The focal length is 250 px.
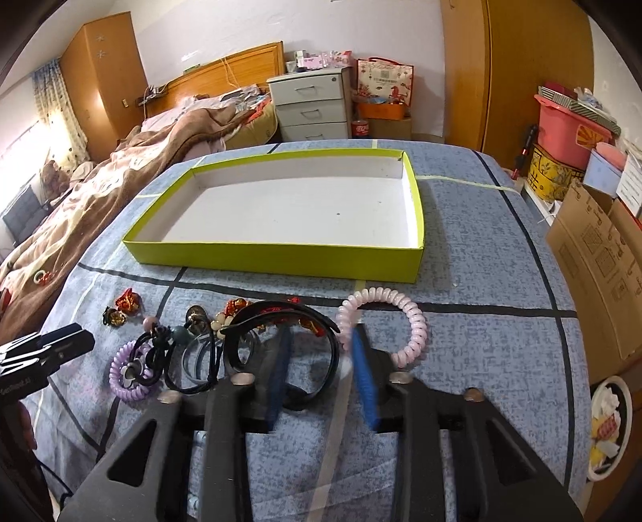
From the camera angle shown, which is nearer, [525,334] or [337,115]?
[525,334]

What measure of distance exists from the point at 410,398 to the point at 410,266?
9.5 cm

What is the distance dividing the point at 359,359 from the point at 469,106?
1.18m

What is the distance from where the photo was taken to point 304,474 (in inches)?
3.61

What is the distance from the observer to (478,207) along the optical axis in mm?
201

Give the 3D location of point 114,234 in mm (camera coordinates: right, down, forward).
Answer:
(-309, -53, 276)

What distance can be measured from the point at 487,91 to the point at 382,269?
0.96 metres

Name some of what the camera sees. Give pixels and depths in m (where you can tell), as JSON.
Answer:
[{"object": "tray", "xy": [281, 257], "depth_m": 0.162}, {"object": "black band", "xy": [333, 358]}]

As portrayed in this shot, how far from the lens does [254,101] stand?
1.22 metres

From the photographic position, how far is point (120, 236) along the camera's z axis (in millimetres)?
267

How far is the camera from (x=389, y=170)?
0.797 ft

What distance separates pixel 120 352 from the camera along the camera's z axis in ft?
0.46

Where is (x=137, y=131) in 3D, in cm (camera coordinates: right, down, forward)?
(-160.8, -121.7, 147.4)

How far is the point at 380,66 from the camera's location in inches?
41.62

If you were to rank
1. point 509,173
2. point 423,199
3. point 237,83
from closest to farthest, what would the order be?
point 423,199 < point 509,173 < point 237,83

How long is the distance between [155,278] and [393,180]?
0.855 feet

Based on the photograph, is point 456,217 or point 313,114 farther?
point 313,114

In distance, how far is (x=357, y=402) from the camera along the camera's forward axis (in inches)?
4.55
